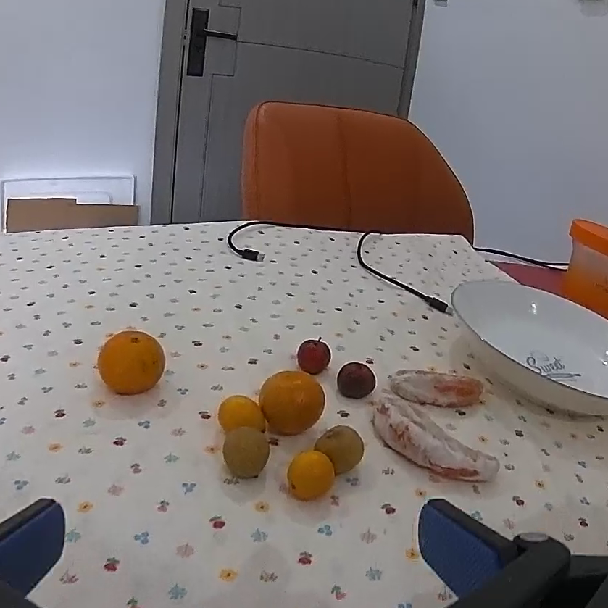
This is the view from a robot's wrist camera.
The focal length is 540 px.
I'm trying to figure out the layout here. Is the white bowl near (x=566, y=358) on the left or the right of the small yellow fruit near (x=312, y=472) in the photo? Right
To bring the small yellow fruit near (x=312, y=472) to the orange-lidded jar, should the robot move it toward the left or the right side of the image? Right
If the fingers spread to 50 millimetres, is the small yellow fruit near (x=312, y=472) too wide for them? No
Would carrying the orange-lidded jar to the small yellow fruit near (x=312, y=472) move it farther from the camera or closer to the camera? Closer
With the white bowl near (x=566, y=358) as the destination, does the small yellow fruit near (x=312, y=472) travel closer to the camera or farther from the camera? Farther
